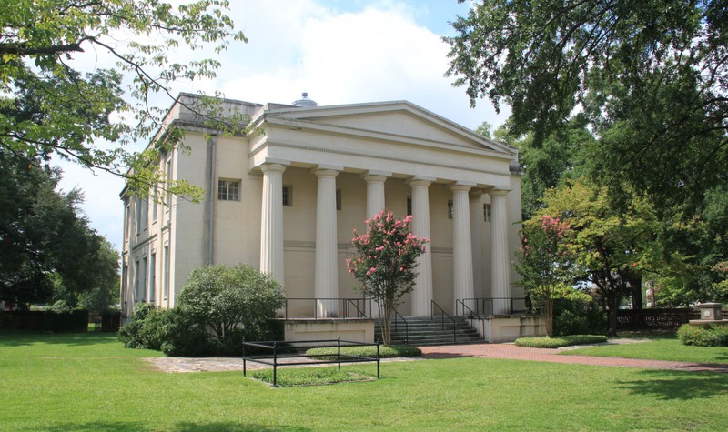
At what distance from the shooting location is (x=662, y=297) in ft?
152

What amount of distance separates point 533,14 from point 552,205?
786 inches

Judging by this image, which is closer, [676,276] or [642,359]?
[642,359]

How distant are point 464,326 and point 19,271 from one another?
30402 millimetres

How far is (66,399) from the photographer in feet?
35.3

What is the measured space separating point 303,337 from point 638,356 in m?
11.7

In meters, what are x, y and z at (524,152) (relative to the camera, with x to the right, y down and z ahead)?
(11.74, -4.65, 44.66)

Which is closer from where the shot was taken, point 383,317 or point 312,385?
point 312,385

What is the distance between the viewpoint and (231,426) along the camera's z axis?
8.76 meters

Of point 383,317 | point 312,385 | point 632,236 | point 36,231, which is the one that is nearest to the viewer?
point 312,385

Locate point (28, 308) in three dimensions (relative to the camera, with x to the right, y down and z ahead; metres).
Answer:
(-25.43, 7.04, 46.34)

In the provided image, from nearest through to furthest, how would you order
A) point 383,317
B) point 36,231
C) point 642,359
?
point 642,359, point 383,317, point 36,231

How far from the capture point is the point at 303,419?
9.33m

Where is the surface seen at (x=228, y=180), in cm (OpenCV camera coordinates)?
(-604, -159, 2731)

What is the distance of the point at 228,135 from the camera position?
39.1 feet

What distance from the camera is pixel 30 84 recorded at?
33.5ft

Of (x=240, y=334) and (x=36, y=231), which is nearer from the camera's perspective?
(x=240, y=334)

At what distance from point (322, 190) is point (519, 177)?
1374 cm

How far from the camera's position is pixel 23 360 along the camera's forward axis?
60.4 feet

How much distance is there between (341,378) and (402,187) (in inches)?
747

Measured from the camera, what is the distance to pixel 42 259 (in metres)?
39.8

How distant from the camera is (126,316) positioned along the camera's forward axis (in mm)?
38375

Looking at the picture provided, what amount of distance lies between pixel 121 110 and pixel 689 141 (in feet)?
45.8
